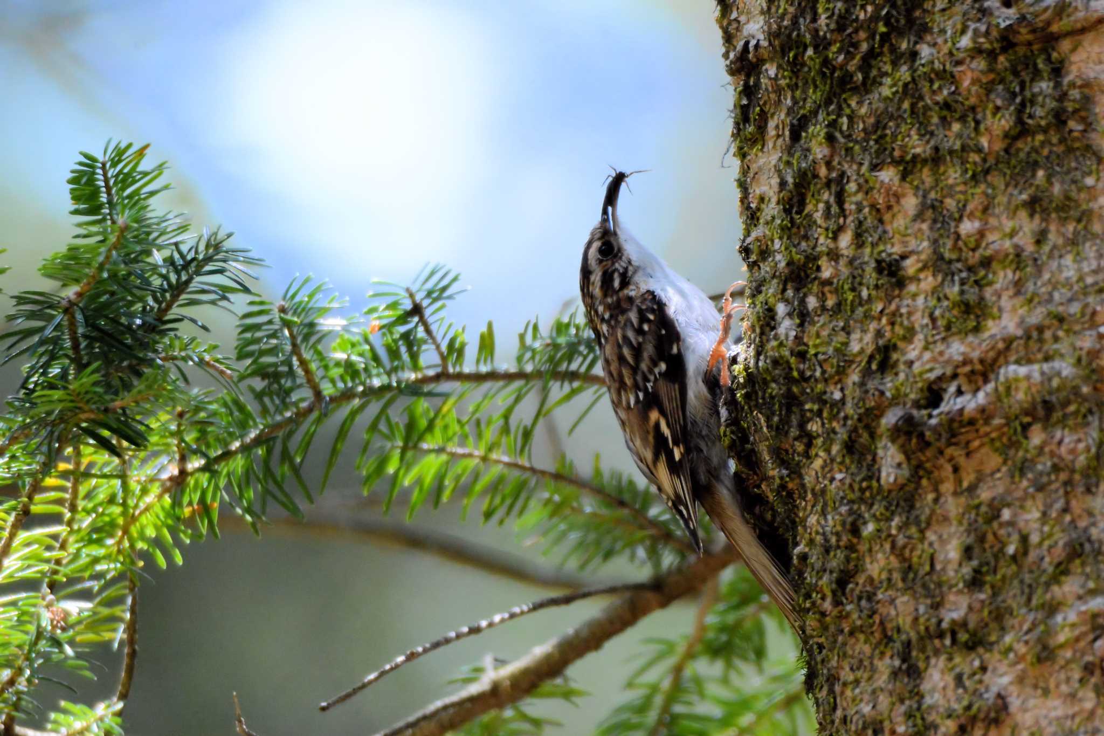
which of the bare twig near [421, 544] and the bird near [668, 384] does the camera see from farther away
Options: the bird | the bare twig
the bare twig
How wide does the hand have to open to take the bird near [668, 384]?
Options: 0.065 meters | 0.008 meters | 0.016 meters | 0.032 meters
0.032 meters
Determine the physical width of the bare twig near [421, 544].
0.008 meters
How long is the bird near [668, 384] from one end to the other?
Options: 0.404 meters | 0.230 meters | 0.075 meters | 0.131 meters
0.131 meters
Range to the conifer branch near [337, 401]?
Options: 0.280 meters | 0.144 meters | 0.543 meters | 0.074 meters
0.280 meters
